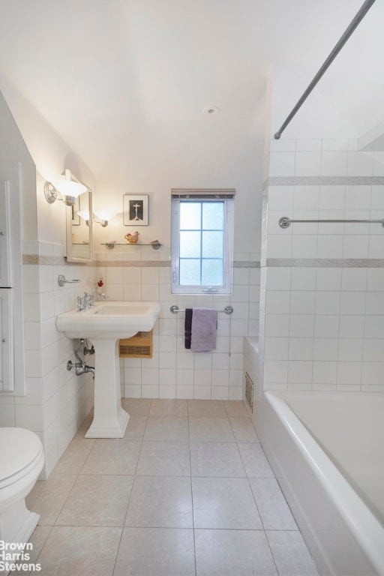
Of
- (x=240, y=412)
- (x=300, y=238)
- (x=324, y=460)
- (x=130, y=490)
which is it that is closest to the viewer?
(x=324, y=460)

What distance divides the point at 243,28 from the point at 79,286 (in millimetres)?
1909

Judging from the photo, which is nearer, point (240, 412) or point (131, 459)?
point (131, 459)

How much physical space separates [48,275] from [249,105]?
1.85 metres

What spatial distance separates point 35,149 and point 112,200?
92 centimetres

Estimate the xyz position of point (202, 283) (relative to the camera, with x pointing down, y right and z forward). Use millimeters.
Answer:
(-48, 99, 2496)

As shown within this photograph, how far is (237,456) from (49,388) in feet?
4.23

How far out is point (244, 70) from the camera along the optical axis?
1597 mm

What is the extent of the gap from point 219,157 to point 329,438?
226cm

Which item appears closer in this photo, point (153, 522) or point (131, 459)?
point (153, 522)

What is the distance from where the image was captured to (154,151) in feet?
7.30

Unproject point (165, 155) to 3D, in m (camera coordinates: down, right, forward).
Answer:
(-1.16, -0.23, 2.24)

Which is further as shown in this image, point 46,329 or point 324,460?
point 46,329

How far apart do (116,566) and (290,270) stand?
1.72 m

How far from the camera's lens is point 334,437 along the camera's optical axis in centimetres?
156

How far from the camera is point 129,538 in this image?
46.0 inches

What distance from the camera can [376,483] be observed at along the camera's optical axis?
140 centimetres

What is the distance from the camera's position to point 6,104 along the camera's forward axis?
1279 mm

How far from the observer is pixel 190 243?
247 centimetres

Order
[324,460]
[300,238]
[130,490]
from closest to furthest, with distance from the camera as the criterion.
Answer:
[324,460] < [130,490] < [300,238]

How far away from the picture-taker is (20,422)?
1.50 m

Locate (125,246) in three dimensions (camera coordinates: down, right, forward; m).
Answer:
(-0.39, -0.62, 2.41)

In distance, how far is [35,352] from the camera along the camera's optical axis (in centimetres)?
148
